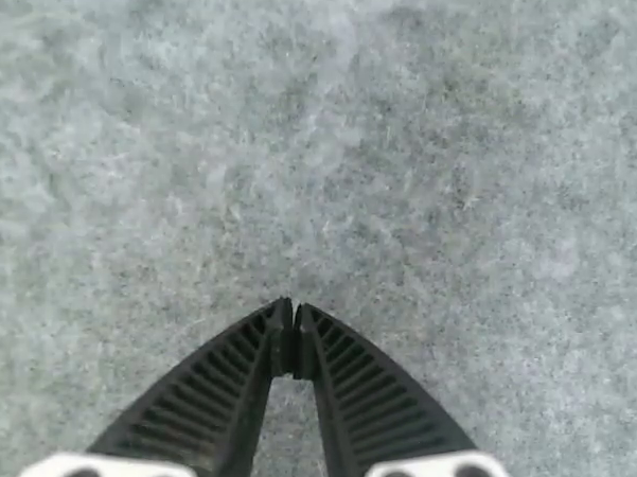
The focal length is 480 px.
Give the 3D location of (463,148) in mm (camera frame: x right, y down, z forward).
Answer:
(45, -27, 146)

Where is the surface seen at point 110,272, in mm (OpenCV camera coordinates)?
(-53, 9, 124)

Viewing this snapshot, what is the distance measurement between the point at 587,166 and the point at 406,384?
10.5cm

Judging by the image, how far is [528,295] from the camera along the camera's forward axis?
0.487ft

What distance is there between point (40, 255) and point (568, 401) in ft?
0.517

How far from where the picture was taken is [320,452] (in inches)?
5.17

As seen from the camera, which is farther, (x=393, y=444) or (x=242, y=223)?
(x=242, y=223)

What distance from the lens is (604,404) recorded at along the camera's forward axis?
0.151 metres

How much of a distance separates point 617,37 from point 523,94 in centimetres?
4.2

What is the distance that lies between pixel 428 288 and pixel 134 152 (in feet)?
0.297

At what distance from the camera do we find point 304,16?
0.138m

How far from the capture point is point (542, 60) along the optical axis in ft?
0.502

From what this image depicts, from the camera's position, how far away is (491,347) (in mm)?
145

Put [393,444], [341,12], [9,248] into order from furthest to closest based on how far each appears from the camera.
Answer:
[341,12]
[9,248]
[393,444]

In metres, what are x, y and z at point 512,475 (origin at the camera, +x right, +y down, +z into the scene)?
(0.059, 0.072, 0.144)

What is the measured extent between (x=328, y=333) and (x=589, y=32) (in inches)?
5.23

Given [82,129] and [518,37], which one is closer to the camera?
[82,129]

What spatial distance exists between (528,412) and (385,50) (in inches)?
4.67

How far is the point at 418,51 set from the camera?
14.5cm

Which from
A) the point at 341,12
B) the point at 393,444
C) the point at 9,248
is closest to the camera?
the point at 393,444

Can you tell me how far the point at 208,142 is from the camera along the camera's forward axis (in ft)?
0.429

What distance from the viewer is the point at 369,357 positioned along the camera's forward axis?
10.6cm

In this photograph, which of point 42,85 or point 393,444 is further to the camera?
point 42,85
